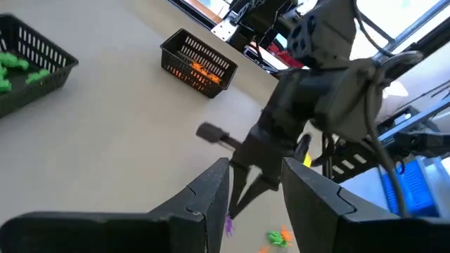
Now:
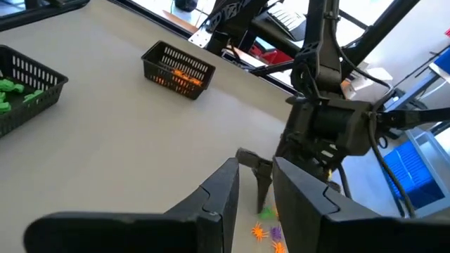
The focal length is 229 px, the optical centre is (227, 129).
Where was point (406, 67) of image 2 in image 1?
[423, 84]
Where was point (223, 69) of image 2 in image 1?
[243, 67]
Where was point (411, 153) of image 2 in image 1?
[415, 173]
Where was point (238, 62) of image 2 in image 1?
[260, 61]
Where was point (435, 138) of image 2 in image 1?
[442, 162]
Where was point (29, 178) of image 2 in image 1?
[22, 172]
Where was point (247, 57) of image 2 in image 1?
[270, 58]
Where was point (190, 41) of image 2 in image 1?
[213, 32]
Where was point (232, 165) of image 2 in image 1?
on the gripper
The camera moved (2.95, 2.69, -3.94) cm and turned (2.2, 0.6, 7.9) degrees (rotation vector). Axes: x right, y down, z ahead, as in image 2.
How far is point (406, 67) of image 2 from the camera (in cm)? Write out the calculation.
In image 1: (423, 84)
Lens distortion: small
Without the rotation = (423, 84) rotated by (-2.2, -0.6, -7.9) degrees = (410, 68)
Shift in x = 410 - 406 = 4 px, too small to triangulate
Estimated depth ~ 300.3 cm
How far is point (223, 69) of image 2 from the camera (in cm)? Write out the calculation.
In image 1: (243, 67)
Lens distortion: small
Without the rotation = (243, 67) rotated by (-2.2, -0.6, -7.9) degrees = (232, 75)
Shift in x = 232 - 223 = 9 px, too small to triangulate
Estimated depth ~ 68.4 cm
